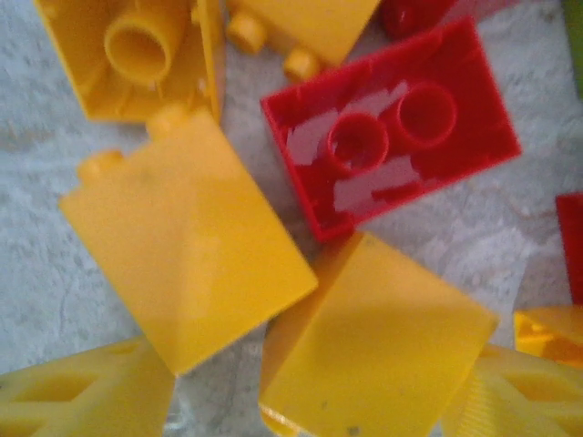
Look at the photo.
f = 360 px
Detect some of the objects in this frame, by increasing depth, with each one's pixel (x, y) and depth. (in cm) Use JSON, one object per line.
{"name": "yellow toy block", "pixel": [178, 227], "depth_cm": 6.3}
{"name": "yellow toy block", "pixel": [383, 345], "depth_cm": 6.6}
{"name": "yellow toy block", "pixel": [122, 60], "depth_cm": 7.7}
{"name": "yellow toy block", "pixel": [314, 35], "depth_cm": 7.8}
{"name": "red toy block", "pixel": [363, 139], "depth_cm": 8.2}
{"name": "yellow toy block", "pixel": [556, 333], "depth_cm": 8.7}

